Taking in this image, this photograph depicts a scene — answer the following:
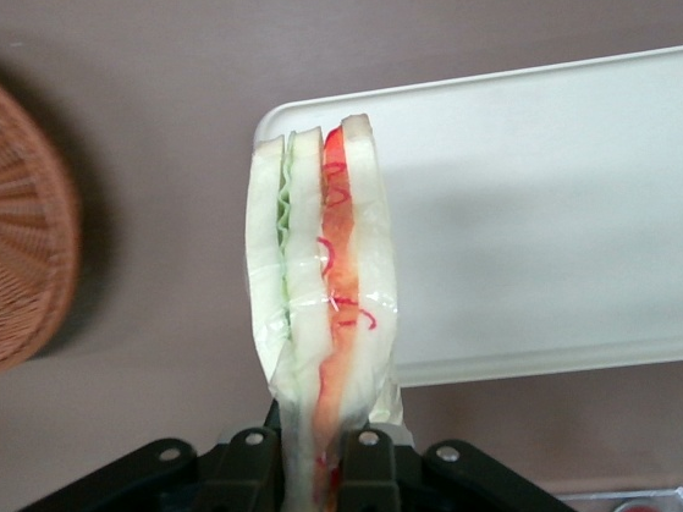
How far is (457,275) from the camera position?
416 mm

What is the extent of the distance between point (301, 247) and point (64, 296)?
0.326m

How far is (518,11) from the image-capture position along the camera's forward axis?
35.1cm

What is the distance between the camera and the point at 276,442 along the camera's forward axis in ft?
0.388

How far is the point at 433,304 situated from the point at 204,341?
0.220 metres

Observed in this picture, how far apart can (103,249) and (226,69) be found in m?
0.200

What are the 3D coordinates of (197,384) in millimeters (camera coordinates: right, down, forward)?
(-142, 127, 475)

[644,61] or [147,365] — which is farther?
[147,365]

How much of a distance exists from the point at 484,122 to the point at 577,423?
0.988 ft

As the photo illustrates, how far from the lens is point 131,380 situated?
48.1cm

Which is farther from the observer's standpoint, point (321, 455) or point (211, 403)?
point (211, 403)

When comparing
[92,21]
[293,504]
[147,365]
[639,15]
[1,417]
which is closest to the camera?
[293,504]

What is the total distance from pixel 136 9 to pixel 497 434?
495 millimetres

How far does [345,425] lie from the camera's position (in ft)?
0.418

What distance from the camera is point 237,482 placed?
9.6 centimetres

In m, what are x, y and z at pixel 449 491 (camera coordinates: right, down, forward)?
(0.023, 0.051, 0.101)

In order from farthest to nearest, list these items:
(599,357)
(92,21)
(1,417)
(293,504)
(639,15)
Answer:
(1,417), (599,357), (92,21), (639,15), (293,504)

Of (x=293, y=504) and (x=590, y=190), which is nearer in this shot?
(x=293, y=504)

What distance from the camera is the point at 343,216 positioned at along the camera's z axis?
0.510 ft

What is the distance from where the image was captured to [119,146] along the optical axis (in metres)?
0.411

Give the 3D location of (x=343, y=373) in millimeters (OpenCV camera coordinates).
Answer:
(1, 33, 135)

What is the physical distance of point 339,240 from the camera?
152 millimetres

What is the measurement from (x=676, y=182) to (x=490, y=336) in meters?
0.201
